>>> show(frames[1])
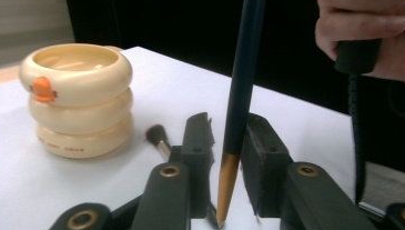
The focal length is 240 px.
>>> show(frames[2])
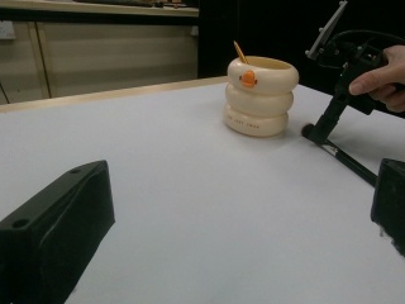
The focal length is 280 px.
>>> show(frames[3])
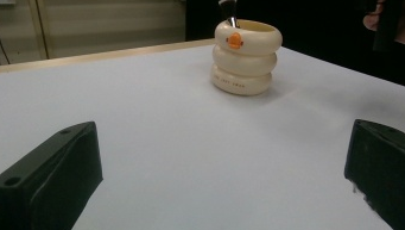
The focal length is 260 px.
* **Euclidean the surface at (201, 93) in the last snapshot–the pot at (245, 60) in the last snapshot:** 8 cm
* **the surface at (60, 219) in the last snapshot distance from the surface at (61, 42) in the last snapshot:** 163 cm
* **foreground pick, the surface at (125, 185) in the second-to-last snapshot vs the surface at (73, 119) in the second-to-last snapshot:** the surface at (125, 185) in the second-to-last snapshot
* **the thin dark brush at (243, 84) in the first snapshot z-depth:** 9 cm
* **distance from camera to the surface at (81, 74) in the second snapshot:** 152 cm
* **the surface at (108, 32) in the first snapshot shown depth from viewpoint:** 144 cm
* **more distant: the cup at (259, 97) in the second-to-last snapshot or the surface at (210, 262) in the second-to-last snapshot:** the cup at (259, 97) in the second-to-last snapshot
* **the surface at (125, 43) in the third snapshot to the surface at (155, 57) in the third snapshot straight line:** 132 cm
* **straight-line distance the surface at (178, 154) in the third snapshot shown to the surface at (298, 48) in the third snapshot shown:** 108 cm
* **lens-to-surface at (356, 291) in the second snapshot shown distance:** 19 cm
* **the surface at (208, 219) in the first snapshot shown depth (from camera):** 22 cm
